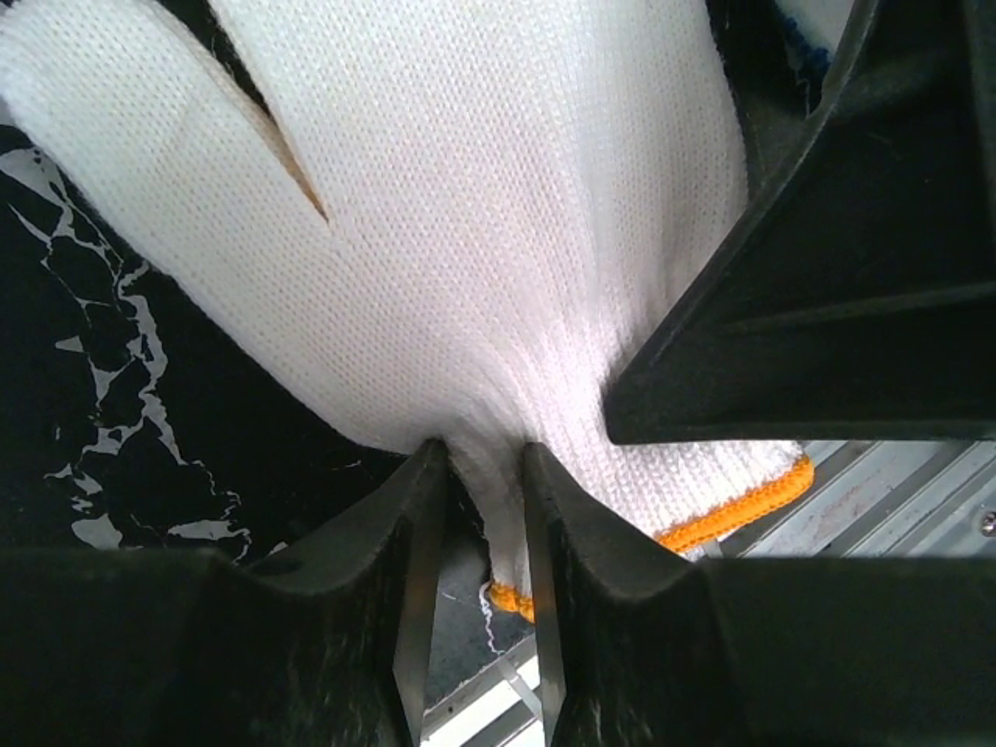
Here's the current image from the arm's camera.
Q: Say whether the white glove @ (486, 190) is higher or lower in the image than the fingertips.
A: higher
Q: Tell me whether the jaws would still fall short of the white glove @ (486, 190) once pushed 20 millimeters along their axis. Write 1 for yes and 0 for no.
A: 1
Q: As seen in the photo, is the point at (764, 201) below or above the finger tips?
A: above
